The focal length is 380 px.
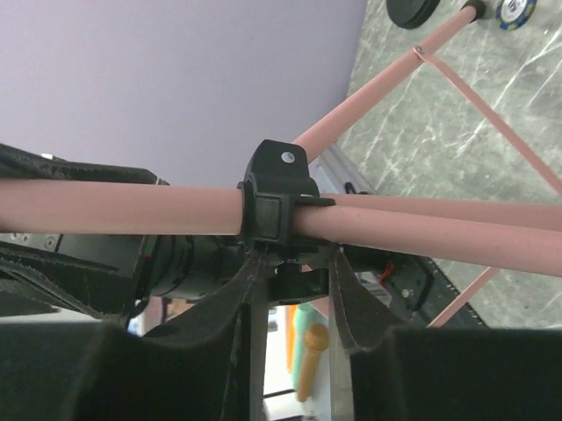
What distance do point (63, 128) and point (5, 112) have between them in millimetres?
73

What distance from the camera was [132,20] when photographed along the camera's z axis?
21.85 inches

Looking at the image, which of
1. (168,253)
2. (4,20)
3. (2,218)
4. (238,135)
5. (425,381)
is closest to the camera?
(425,381)

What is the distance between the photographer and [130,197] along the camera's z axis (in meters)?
0.135

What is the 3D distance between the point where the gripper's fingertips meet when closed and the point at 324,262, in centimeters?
0.9

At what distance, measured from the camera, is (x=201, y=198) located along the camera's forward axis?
142 millimetres

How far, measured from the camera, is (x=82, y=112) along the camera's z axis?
60.6 centimetres

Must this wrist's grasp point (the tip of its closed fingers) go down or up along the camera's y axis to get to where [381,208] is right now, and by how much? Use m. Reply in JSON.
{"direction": "up", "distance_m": 0.019}

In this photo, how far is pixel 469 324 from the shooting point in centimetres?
35.8

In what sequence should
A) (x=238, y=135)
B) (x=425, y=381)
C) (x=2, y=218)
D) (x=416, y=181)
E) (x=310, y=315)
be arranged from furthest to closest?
(x=310, y=315), (x=238, y=135), (x=416, y=181), (x=2, y=218), (x=425, y=381)

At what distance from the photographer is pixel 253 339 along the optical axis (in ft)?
0.317

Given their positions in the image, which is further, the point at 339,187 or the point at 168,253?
the point at 339,187

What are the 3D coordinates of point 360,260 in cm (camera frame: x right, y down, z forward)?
(9.8, 6.2, 46.3)

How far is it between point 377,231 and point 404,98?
0.397 metres

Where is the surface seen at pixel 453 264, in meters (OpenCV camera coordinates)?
(0.181, 0.057, 0.383)

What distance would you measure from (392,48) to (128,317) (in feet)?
1.542

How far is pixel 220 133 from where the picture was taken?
2.201 ft

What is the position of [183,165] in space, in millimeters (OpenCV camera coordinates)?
(-168, -79, 687)

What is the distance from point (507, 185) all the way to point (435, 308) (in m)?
0.161

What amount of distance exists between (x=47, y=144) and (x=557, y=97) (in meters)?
0.670

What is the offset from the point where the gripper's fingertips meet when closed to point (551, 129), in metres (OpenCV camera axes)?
(0.201, -0.081, 0.126)

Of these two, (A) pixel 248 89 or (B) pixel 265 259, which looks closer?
(B) pixel 265 259

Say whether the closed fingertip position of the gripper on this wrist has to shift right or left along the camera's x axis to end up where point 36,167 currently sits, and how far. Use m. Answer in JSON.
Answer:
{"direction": "left", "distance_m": 0.090}

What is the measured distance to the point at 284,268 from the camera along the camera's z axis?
5.83 inches

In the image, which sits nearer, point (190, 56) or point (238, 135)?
point (190, 56)

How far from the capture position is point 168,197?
0.139 metres
